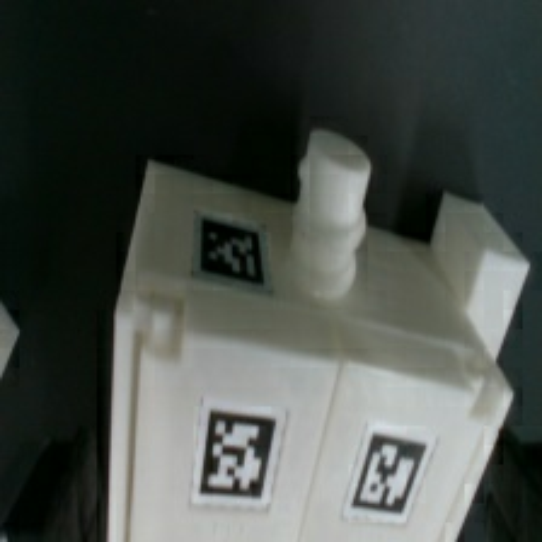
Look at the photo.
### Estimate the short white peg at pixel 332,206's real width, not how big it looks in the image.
2 cm

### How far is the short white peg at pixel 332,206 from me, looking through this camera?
12 cm

